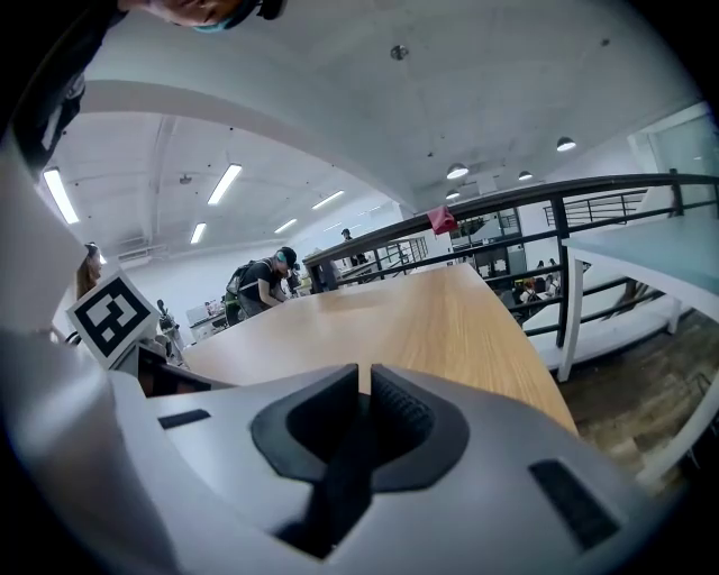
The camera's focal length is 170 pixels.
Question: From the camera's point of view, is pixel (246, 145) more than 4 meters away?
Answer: No

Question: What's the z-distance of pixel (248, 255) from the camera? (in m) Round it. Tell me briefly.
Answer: The camera is 5.3 meters from pixel (248, 255).

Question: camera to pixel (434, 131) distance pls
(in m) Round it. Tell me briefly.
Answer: Pixel (434, 131) sits about 2.8 meters away.

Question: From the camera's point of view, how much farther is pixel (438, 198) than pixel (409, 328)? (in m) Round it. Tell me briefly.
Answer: The gap is 5.0 meters.

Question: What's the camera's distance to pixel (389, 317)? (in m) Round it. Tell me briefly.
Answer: Around 0.4 meters.

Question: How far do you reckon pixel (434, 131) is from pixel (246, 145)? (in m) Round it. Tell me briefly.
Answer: 3.7 meters or so.

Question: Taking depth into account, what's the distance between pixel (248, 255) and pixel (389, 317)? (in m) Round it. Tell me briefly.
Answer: About 6.5 meters apart.

